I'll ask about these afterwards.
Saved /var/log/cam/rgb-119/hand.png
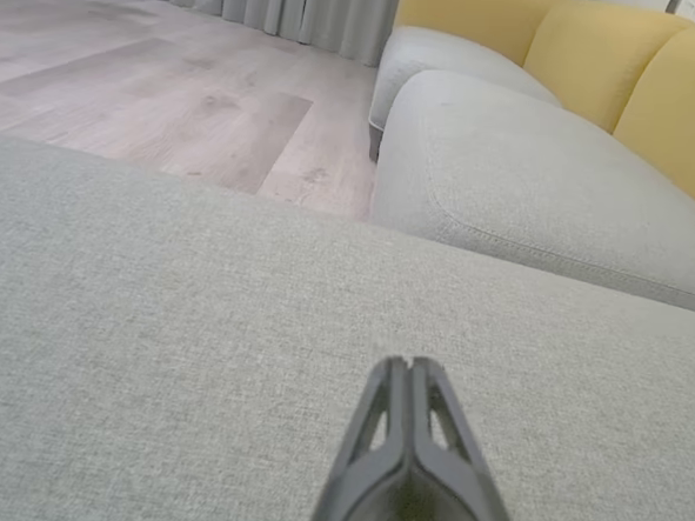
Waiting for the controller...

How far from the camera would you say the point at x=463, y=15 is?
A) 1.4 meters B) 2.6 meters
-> B
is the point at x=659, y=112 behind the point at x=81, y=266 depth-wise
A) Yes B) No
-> A
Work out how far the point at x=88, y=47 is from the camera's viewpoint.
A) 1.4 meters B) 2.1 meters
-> B
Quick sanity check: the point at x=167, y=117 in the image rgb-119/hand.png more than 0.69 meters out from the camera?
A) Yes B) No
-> A
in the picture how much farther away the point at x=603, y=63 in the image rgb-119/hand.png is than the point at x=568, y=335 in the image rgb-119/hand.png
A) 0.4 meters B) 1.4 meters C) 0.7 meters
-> B
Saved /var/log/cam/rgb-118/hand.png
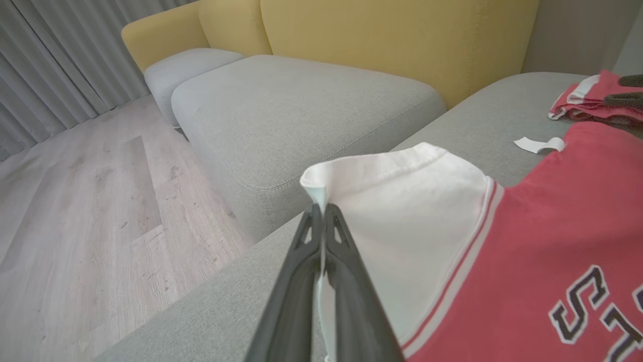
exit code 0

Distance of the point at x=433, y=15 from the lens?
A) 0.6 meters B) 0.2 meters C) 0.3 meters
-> A
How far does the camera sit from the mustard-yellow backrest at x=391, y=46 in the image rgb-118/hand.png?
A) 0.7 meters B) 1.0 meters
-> A
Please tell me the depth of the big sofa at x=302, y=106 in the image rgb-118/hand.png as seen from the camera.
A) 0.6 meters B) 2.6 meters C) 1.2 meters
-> A
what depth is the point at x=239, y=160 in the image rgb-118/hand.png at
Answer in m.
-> 0.5 meters
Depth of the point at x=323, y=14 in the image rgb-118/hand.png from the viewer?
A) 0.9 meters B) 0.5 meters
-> A
